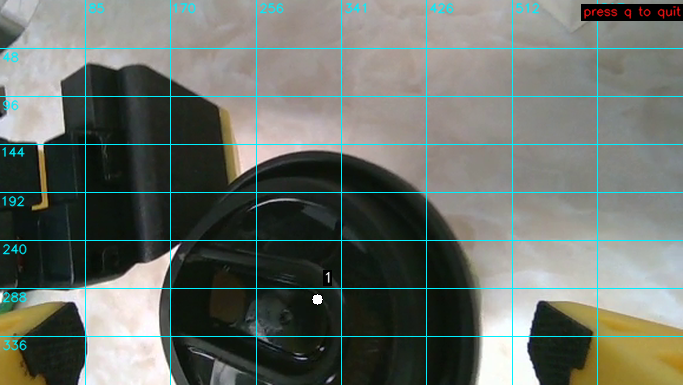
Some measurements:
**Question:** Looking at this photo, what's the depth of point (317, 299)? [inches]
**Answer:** 4.6 inches

